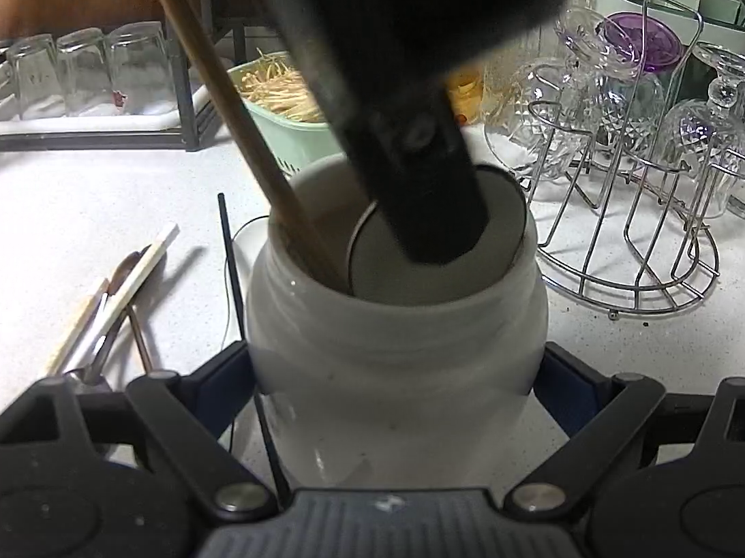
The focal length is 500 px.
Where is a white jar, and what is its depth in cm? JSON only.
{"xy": [382, 394], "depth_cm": 9.4}
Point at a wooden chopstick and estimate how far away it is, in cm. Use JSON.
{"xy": [279, 195], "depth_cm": 10.4}
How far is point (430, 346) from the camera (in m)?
0.092
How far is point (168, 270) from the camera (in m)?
0.280
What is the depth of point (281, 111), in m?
0.347
